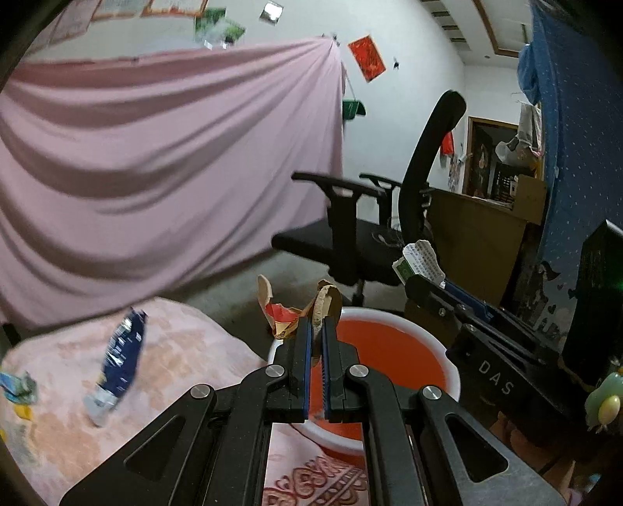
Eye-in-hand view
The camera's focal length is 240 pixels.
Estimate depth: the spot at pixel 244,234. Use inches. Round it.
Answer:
I'd estimate 40 in.
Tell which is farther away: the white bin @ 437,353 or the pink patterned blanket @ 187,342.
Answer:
I'd go with the white bin.
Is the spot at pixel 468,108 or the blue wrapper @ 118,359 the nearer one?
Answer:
Pretty sure it's the blue wrapper @ 118,359.
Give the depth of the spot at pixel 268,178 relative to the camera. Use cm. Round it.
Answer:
The camera is 99 cm from the spot at pixel 268,178.
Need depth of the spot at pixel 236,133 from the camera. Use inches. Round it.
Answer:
About 33 in from the camera.
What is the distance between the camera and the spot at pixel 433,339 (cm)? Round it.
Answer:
The depth is 35 cm.
